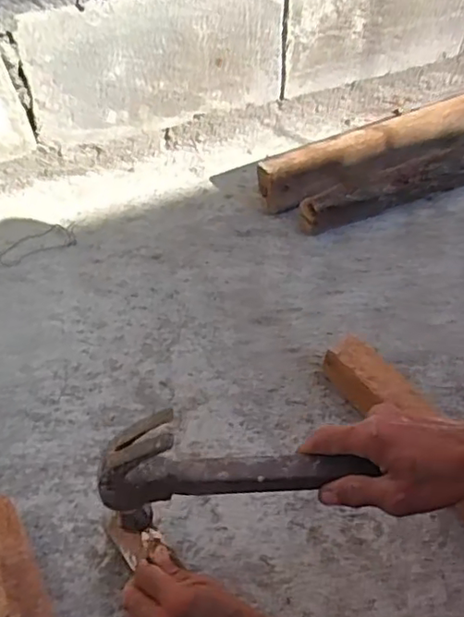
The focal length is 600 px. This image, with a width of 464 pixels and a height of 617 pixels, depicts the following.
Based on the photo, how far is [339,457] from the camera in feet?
1.353

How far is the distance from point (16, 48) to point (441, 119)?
0.631 m

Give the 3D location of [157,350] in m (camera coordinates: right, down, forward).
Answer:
(-0.089, 0.054, 0.752)

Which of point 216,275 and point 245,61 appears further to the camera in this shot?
point 245,61

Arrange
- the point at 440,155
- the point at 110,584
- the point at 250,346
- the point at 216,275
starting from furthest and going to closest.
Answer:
the point at 440,155
the point at 216,275
the point at 250,346
the point at 110,584

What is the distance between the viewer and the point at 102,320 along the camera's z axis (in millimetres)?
790

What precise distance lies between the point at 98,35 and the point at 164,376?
47.6 cm

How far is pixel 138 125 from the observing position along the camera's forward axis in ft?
3.219

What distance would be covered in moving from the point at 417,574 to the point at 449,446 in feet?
0.826

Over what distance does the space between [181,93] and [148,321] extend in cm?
39.7

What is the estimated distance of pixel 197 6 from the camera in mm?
885

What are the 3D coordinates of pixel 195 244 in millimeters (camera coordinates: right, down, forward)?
(-49, -89, 880)

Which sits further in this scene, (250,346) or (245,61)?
(245,61)

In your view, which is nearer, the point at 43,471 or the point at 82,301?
the point at 43,471

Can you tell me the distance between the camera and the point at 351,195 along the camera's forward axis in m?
0.871

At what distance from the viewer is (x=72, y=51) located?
2.848 ft

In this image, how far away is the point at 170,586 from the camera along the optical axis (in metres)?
0.478

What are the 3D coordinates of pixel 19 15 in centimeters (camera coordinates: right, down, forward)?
(-26.1, -36.4, 81.8)

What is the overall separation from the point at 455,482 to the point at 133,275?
568 millimetres

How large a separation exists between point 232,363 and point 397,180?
1.313 ft

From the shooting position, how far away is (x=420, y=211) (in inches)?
36.21

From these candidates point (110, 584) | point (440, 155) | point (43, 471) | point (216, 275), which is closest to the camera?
point (110, 584)

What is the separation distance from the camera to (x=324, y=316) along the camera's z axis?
78.5 cm
